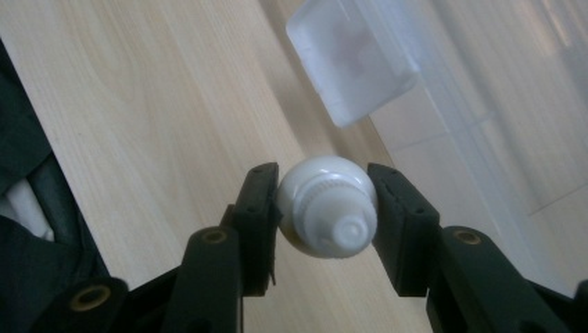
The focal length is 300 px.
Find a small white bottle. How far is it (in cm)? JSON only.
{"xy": [327, 200], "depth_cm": 7.6}
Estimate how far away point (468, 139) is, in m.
0.228
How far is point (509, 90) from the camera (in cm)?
23.1
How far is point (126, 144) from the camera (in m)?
0.216
